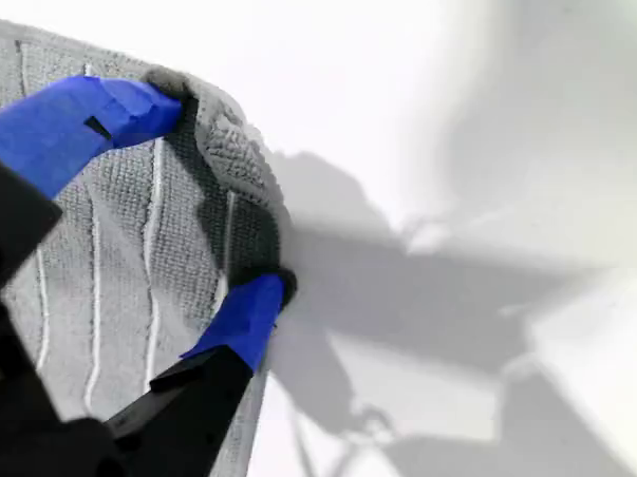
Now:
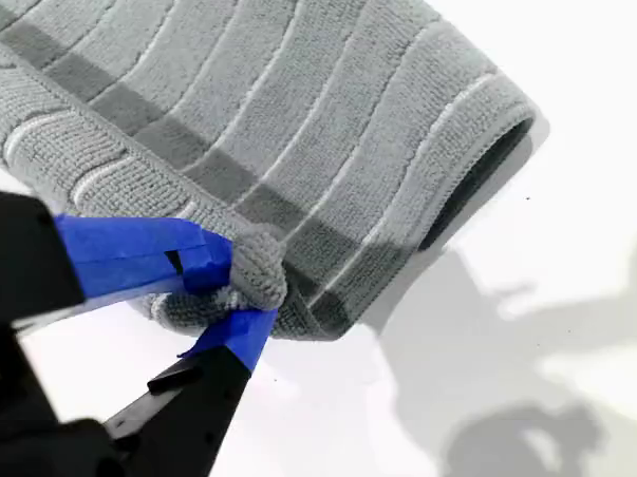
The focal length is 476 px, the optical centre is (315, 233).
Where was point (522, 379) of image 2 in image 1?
out of view
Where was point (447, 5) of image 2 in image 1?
out of view
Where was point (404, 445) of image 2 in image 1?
out of view
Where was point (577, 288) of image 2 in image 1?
out of view
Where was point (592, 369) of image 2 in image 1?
out of view
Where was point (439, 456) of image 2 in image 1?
out of view
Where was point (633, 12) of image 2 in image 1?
out of view
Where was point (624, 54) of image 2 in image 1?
out of view
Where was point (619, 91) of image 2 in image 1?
out of view
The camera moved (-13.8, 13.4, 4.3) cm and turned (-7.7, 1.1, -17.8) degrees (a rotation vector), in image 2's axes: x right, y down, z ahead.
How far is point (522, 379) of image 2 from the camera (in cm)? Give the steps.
Same point in image 1: out of view, so can't triangulate
Depth ≈ 17.9 cm
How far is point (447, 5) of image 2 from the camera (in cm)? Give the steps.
Same point in image 1: out of view, so can't triangulate
Depth ≈ 16.0 cm
